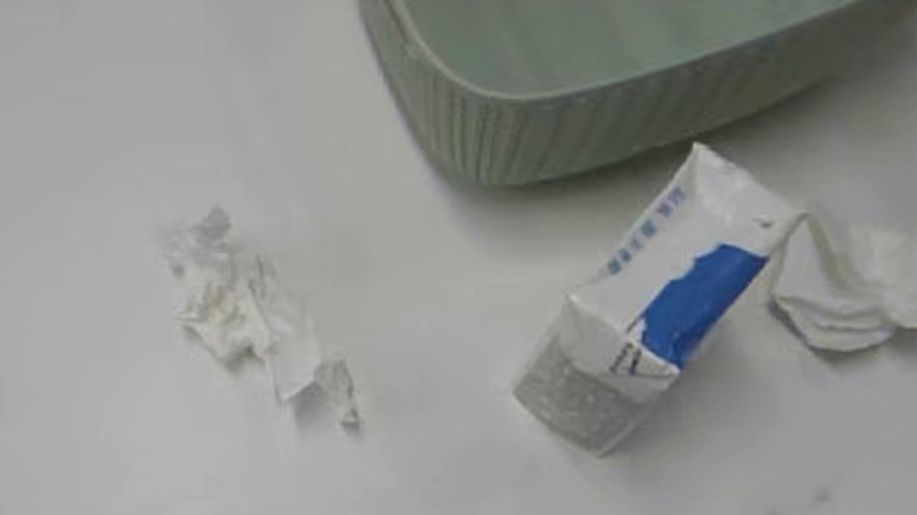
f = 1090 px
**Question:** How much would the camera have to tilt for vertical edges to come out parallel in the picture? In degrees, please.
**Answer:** 67 deg.

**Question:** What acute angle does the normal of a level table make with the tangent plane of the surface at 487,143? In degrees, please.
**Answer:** 9 deg.

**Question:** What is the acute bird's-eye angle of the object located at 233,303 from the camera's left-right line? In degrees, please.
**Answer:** 42 deg.

